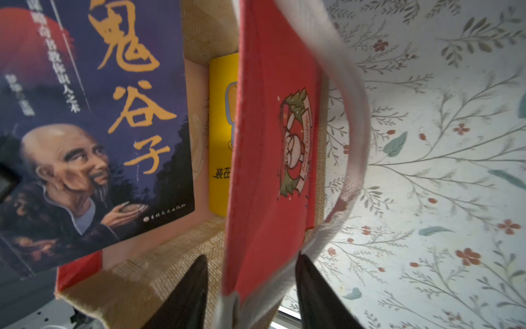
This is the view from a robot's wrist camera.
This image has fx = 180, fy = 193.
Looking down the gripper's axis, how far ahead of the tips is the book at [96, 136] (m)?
0.052 m in the pointing direction.

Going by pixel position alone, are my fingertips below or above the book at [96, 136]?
The fingertips appear below the book at [96, 136] in the image.

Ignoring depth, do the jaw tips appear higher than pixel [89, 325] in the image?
Yes.

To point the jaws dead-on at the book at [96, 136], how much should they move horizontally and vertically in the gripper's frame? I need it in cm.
Move the gripper 10.6 cm left and 4.7 cm up.

